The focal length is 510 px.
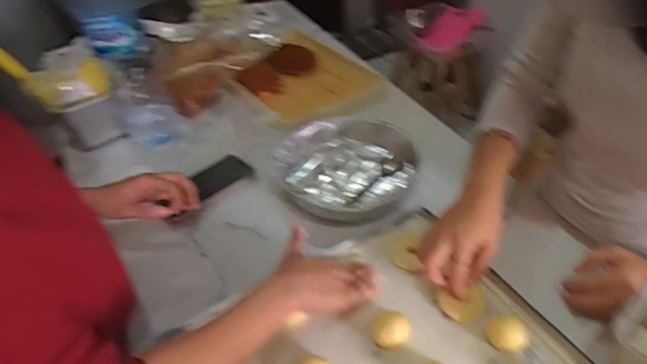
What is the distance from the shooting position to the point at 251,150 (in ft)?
2.970

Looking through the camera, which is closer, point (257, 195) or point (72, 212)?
point (72, 212)

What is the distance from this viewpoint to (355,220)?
2.334ft

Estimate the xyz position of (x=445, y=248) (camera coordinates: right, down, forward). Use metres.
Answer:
(0.139, 0.076, 0.567)

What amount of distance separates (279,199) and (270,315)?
0.322m

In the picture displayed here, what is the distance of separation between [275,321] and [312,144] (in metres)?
0.405

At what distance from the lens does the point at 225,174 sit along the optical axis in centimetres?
82.0

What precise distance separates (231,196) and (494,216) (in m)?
0.396

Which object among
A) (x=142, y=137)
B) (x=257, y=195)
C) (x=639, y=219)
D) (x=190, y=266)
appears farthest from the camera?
(x=142, y=137)

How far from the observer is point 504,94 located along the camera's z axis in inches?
27.20

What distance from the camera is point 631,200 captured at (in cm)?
54.2

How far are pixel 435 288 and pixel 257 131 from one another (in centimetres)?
43.7

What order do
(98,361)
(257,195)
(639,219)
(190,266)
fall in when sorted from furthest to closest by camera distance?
(257,195) → (190,266) → (639,219) → (98,361)

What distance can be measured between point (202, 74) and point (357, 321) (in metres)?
0.574

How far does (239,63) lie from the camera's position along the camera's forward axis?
1.000 m

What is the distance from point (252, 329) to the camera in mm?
465

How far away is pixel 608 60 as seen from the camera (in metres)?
0.543

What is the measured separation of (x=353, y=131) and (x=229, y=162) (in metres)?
0.204

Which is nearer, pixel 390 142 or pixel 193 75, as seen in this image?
pixel 390 142

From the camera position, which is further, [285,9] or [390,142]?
[285,9]

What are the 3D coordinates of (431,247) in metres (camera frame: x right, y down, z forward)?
(0.124, 0.076, 0.574)

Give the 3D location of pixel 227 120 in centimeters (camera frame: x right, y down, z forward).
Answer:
(-17.1, -10.9, 96.2)

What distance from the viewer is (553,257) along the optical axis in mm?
633
